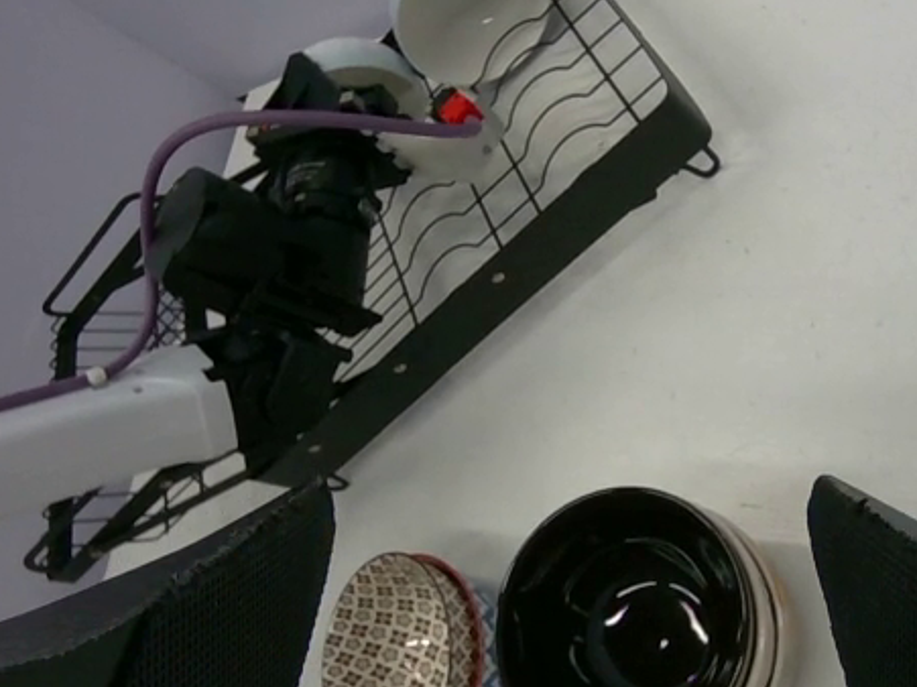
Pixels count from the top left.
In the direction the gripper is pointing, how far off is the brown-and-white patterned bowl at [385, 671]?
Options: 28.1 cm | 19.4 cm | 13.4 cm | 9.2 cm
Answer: 9.2 cm
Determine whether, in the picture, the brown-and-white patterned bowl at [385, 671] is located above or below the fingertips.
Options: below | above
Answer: below
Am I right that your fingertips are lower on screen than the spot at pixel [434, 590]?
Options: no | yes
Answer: no
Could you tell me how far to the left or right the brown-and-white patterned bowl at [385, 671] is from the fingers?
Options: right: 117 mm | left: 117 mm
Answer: left: 117 mm
